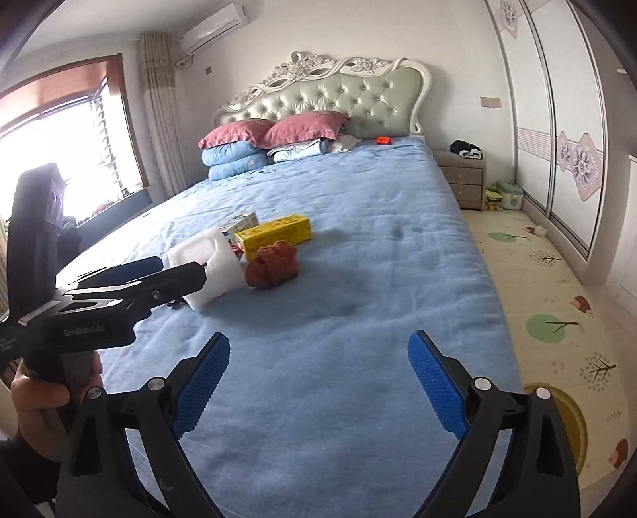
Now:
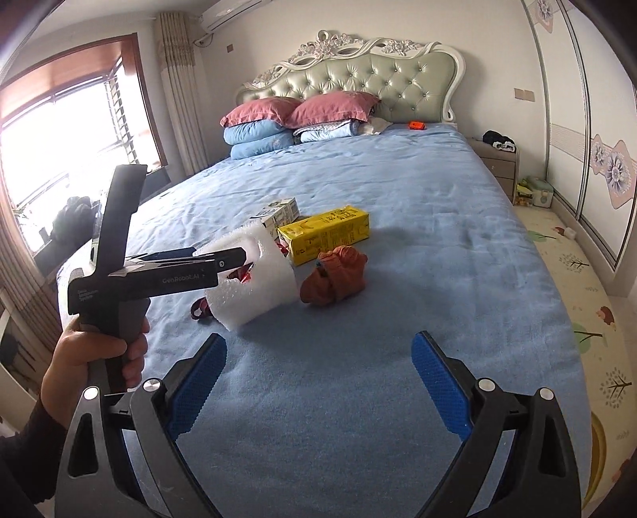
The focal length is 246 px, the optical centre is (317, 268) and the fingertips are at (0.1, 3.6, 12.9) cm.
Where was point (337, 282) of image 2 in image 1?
[272, 267]
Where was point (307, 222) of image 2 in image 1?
[259, 228]
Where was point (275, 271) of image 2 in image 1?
[226, 263]
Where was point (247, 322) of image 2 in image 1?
[207, 302]
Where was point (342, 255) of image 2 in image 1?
[276, 247]
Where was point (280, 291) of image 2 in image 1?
[230, 278]
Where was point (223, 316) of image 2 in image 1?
[190, 300]
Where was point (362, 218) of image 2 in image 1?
[304, 222]
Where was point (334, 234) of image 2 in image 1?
[280, 236]
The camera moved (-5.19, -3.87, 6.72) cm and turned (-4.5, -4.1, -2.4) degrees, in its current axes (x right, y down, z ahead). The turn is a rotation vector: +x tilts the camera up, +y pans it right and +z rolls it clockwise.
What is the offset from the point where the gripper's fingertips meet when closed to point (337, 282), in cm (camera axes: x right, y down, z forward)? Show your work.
Match in image 1: (272, 267)
Lens distortion: small
Corrected for the turn = (272, 267) rotated by (4.5, 4.1, 2.4) degrees = (290, 246)
Disparity in x = 290 - 337 = -47 px
Pixels from centre = 290 - 317 = -27 px
Depth = (focal length * move right - pixels from centre * move ahead) / disparity = (246 * (-5.19) - (-27) * 6.72) / (-47) = (-1276.74 - (-181.44)) / (-47) = -1095.3 / (-47) = 23.3 cm
Right of the camera = (x - centre x) * depth / focal length = (337 - 317) * 23.3 / 246 = 1.9 cm
Down from the camera = (y - centre y) * depth / focal length = (282 - 268) * 23.3 / 246 = 1.3 cm
From the fingertips = (right, down, depth) - fingertips = (1.9, 1.3, 23.3) - (0.1, 3.6, 12.9) = (1.8, -2.3, 10.4) cm
Between the fingers? no
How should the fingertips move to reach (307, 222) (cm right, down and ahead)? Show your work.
Match in image 1: (259, 228)
Lens distortion: too large to triangulate
Depth ~ 32.6 cm
Right of the camera = (x - centre x) * depth / focal length = (307 - 317) * 32.6 / 246 = -1.3 cm
Down from the camera = (y - centre y) * depth / focal length = (222 - 268) * 32.6 / 246 = -6.1 cm
From the fingertips = (right, down, depth) - fingertips = (-1.3, -6.1, 32.6) - (0.1, 3.6, 12.9) = (-1.4, -9.7, 19.7) cm
Between the fingers? no
